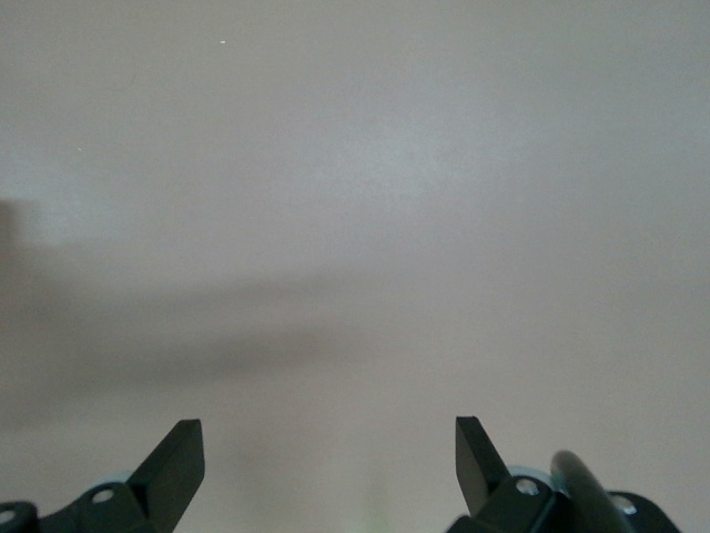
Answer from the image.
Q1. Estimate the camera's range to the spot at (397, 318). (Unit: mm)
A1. 622

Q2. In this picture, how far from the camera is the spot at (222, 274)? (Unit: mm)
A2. 605

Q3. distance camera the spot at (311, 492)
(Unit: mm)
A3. 649

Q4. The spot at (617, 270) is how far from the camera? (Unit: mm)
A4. 625

